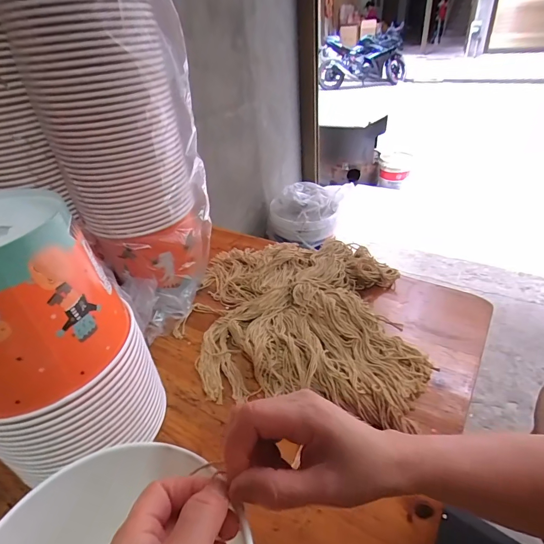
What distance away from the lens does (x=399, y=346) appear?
1.446 feet

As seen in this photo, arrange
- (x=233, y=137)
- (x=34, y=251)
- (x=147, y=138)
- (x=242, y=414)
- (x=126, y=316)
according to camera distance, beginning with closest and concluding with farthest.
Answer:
(x=242, y=414)
(x=34, y=251)
(x=126, y=316)
(x=147, y=138)
(x=233, y=137)

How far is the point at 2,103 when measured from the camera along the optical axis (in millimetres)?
449

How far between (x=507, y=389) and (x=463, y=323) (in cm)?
90.9

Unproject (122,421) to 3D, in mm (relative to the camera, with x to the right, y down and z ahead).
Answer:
(-145, 144, 346)

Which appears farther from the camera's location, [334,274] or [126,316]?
[334,274]

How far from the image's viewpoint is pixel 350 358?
43.5 centimetres

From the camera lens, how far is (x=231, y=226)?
1.74m

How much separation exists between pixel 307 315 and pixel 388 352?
10.9 centimetres

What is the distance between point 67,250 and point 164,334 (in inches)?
10.64

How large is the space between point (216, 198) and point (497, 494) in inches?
57.69

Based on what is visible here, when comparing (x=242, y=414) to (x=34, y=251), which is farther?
(x=34, y=251)

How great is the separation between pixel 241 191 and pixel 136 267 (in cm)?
103.1

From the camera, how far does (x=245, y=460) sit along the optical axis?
21.2 cm

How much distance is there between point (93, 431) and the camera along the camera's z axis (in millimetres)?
326

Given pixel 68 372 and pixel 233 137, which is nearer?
pixel 68 372

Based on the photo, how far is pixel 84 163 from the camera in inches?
18.16

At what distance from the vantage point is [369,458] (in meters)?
0.23

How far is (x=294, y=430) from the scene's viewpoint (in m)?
0.22

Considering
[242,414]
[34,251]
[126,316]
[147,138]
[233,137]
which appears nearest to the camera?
[242,414]

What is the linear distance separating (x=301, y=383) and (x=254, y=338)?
0.08 meters

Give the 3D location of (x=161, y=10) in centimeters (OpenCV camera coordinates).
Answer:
(-13.4, -31.9, 43.7)

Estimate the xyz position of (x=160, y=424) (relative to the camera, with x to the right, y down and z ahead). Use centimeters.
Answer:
(-12.8, 17.4, 40.8)
